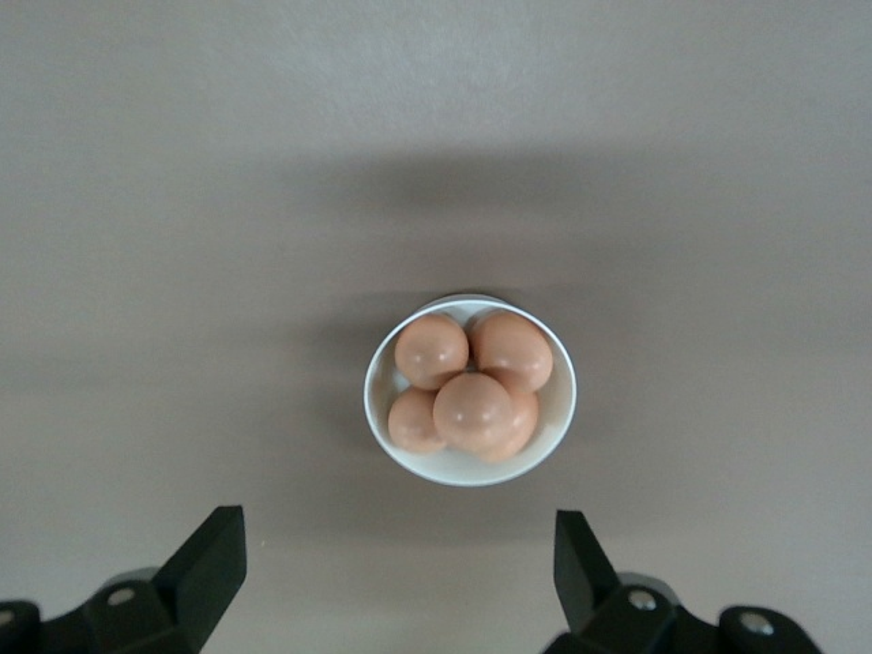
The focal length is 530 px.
Q1. Align with the bowl @ (450, 466): left or right? Reply in plain English.
A1. With respect to the fingers, the bowl @ (450, 466) is located on the right.

Q2. Across and up/down, how far is the egg @ (431, 353) from where the TCP is pointing? I need it in mm. Reply in plain English.
A2. The lateral and vertical move bringing the gripper in line with the egg @ (431, 353) is 8mm right and 33mm up.

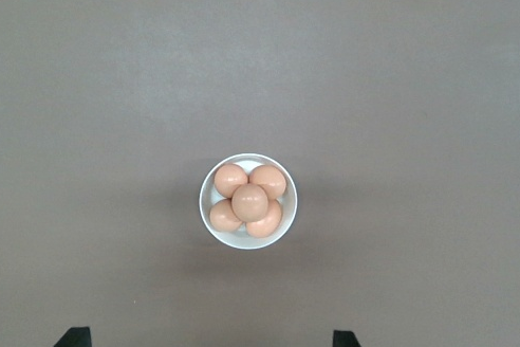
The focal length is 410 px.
Q3. Align with the egg @ (251, 199): left or right? Reply in plain English.
A3. With respect to the fingers, the egg @ (251, 199) is located on the right.

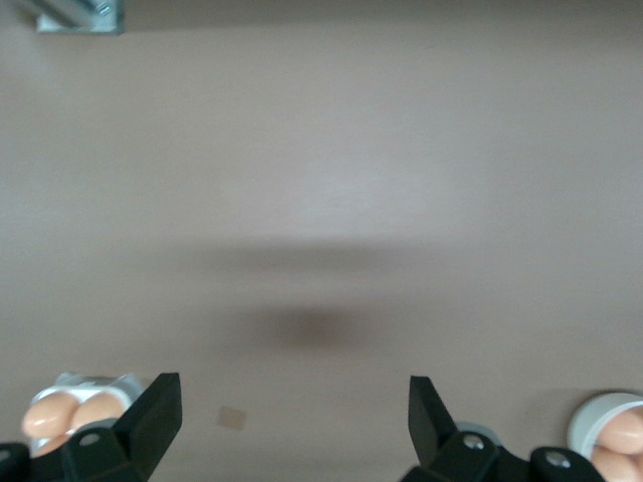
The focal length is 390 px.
Q4. Align with the egg @ (47, 417): left or right? Reply in plain English.
A4. With respect to the fingers, the egg @ (47, 417) is located on the left.

